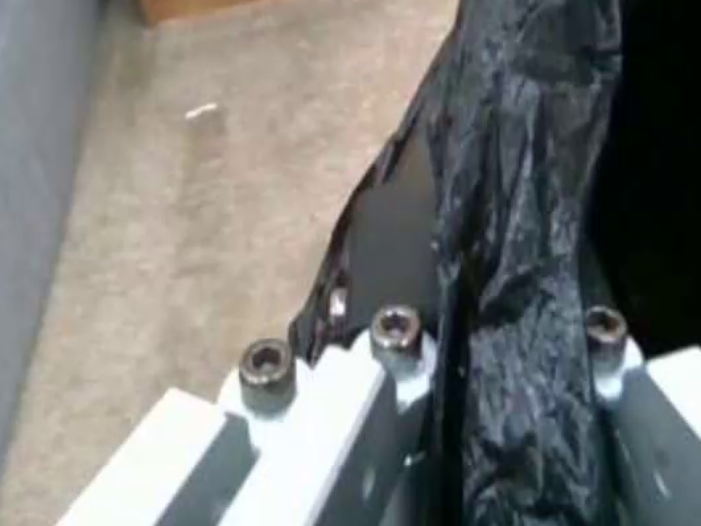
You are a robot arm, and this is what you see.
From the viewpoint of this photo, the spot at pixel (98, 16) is 0.951 meters away.
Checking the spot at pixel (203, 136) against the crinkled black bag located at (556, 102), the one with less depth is the crinkled black bag located at (556, 102).
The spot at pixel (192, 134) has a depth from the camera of 0.816 meters.
